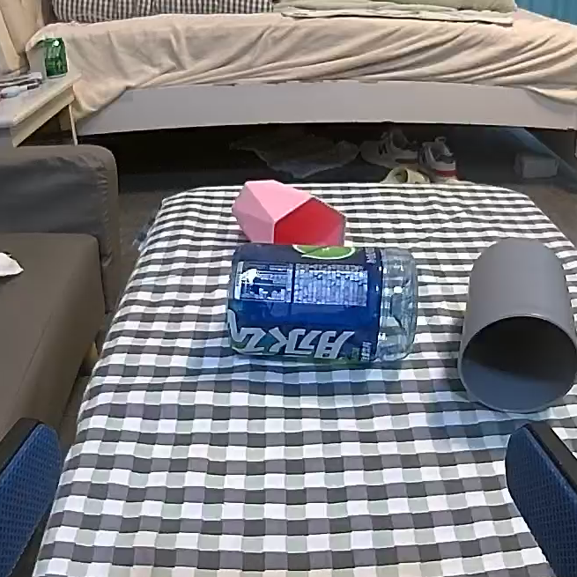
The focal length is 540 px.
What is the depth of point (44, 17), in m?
1.640
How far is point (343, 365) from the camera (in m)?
0.334
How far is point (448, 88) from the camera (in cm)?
159.5
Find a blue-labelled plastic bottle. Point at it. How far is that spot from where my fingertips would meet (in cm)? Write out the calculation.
Where the fingertips would meet: pixel (280, 411), depth ≈ 13.1 cm
Blue-labelled plastic bottle: pixel (299, 305), depth ≈ 30.6 cm
Forward = object depth - fingertip depth = 30.6 - 13.1 = 17.5 cm
Right of the fingertips ≈ 1.1 cm
Down from the fingertips ≈ -1.5 cm
Distance = √(forward² + right² + down²) = √(17.5² + 1.1² + (-1.5)²) = 17.6 cm
